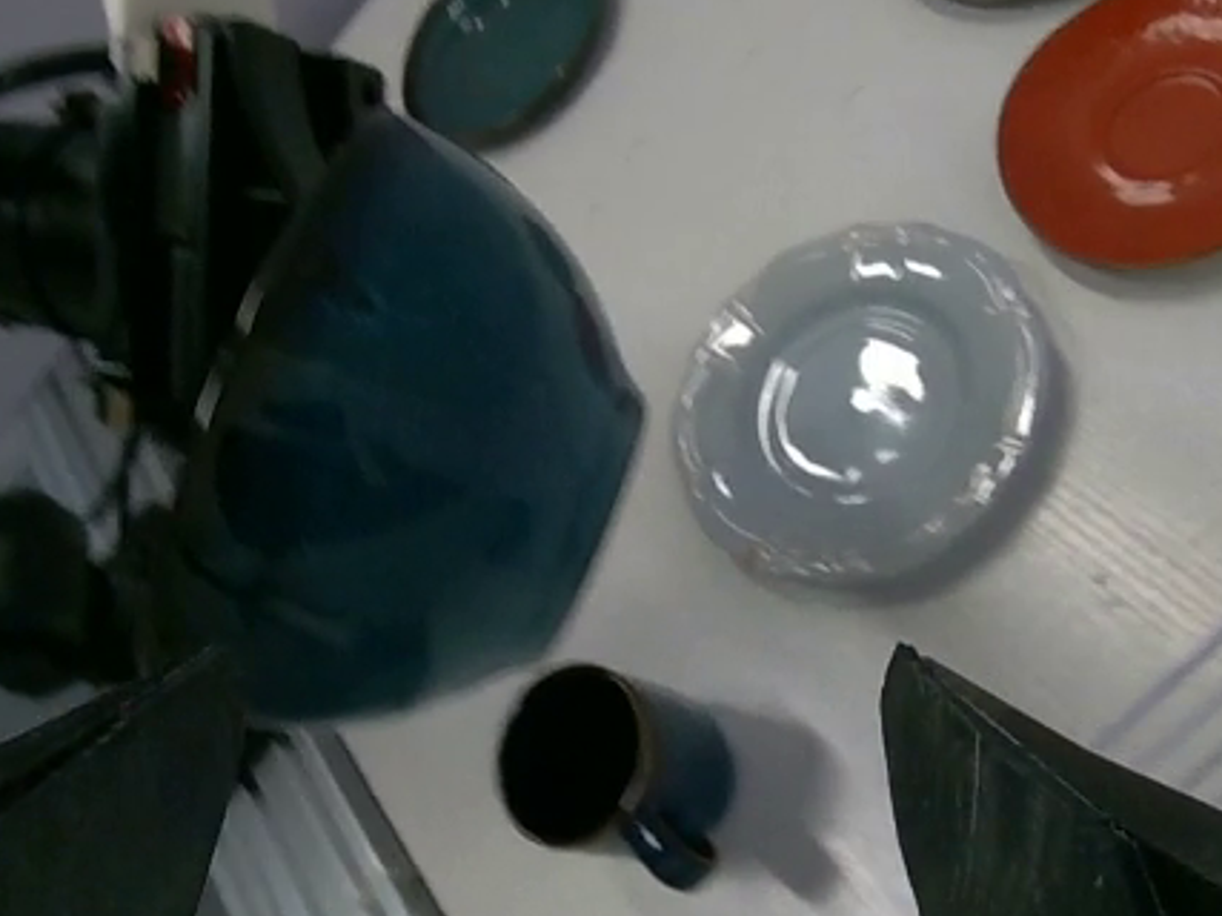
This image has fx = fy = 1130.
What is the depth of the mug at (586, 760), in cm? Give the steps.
True span ≈ 8.8 cm
Endpoints: (503, 732), (726, 807)
Apparent span = sqrt((726 - 503)^2 + (807 - 732)^2) = 235 px
Distance from the camera = focal length * true span / apparent span = 1130 * 8.8 / 235 = 42.3 cm
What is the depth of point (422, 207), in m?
0.18
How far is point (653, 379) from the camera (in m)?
0.51
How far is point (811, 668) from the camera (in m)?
0.43
